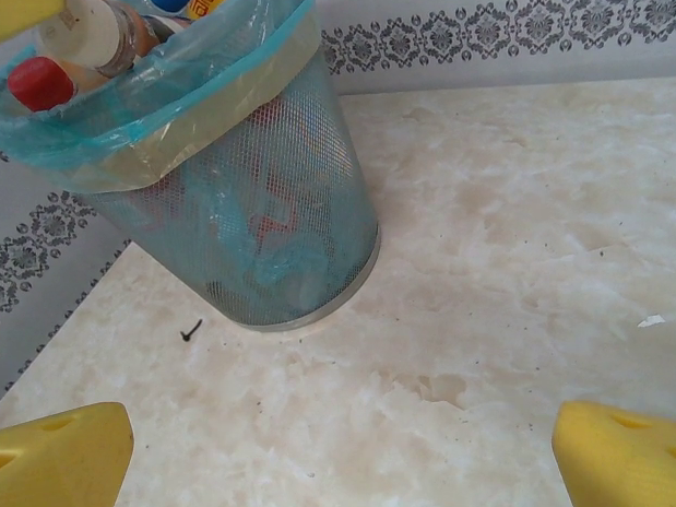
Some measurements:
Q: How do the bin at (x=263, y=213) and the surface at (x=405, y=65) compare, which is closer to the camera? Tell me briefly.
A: The bin at (x=263, y=213), by the look of it.
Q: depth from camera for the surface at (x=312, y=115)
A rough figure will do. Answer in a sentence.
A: I'd estimate 32 cm.
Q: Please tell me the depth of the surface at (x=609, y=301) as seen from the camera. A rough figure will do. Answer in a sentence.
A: I'd estimate 35 cm.
